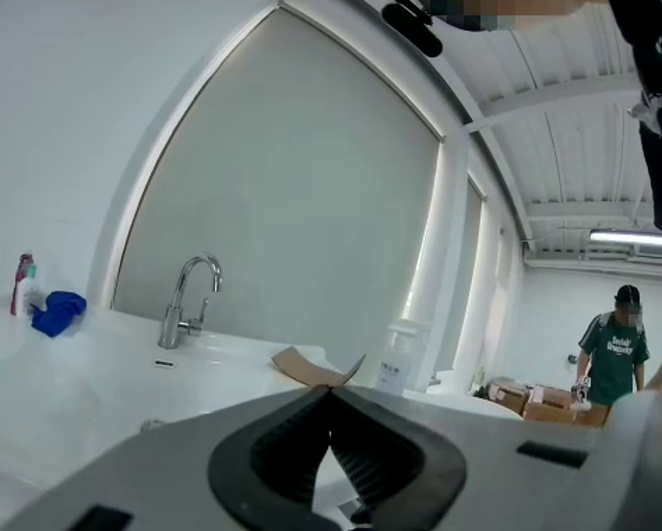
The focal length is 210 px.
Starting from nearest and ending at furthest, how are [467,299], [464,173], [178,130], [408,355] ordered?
1. [408,355]
2. [178,130]
3. [464,173]
4. [467,299]

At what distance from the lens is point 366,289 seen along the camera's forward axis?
1162 millimetres

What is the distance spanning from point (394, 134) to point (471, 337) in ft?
6.635

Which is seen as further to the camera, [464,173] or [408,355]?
[464,173]

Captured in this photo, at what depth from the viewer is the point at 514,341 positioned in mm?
2605

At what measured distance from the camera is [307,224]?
3.078 ft

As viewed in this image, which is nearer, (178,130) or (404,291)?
(178,130)

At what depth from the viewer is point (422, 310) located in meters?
1.338

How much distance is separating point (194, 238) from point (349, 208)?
2.392ft

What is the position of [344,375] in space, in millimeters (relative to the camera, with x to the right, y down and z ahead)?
(41, 329, 579)

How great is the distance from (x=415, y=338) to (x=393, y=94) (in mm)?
1677

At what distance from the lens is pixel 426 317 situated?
1306mm

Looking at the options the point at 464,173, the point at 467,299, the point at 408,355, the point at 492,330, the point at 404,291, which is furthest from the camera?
the point at 492,330

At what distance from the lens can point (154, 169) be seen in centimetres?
57.8

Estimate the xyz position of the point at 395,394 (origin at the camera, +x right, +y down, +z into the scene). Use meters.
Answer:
(0.131, 0.256, 0.364)

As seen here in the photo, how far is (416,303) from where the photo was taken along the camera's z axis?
138.4 cm

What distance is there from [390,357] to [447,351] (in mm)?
1840

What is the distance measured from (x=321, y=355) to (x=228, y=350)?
1.083 ft

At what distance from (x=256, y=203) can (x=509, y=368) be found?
159.09 inches

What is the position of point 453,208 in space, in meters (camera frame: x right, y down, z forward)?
(0.890, -0.425, 1.404)

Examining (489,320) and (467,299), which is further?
(489,320)

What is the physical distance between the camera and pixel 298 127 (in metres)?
0.889

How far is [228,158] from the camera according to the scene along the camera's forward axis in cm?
73.0
